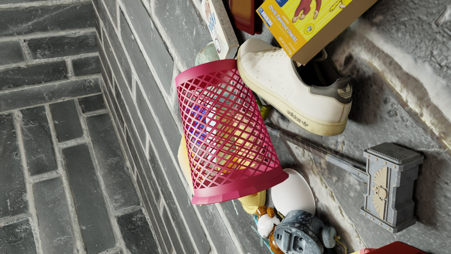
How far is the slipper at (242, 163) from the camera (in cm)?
73.4
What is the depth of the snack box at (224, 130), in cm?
76.6
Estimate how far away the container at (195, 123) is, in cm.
90.5
